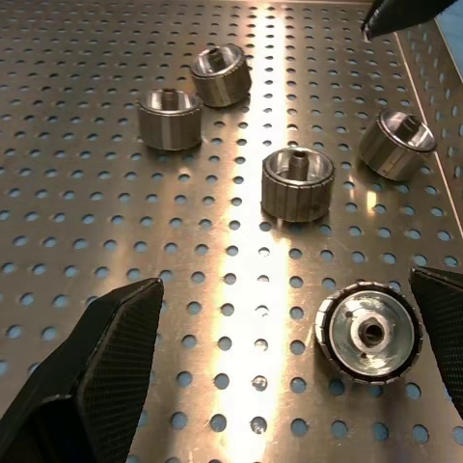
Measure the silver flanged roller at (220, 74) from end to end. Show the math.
Real span ≈ 3.7 cm
Edge pixels: (213, 46), (228, 105)
Apparent span = sqrt((228 - 213)^2 + (105 - 46)^2) = 61 px
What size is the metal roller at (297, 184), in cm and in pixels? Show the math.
Real span ≈ 3.7 cm
Edge pixels: (296, 221), (299, 148)
Apparent span = sqrt((299 - 296)^2 + (221 - 148)^2) = 73 px
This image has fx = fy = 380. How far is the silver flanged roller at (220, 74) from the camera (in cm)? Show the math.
Depth = focal length * real span / apparent span = 380 * 3.7 / 61 = 23.0 cm
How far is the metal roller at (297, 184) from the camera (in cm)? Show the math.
Depth = focal length * real span / apparent span = 380 * 3.7 / 73 = 19.3 cm
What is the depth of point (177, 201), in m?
0.201
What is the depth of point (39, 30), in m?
0.296
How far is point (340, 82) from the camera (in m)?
0.254
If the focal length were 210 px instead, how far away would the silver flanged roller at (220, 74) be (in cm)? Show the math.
Depth = focal length * real span / apparent span = 210 * 3.7 / 61 = 12.7 cm
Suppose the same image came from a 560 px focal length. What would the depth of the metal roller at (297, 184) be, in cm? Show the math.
Depth = focal length * real span / apparent span = 560 * 3.7 / 73 = 28.4 cm
